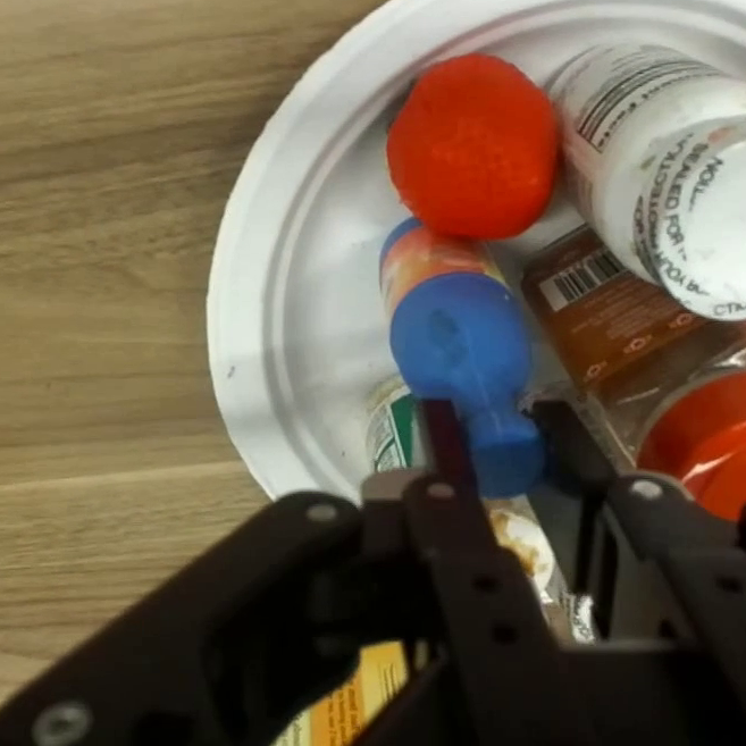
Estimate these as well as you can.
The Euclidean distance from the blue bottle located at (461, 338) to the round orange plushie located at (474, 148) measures 4.8cm.
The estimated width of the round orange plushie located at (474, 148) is 4.2cm.
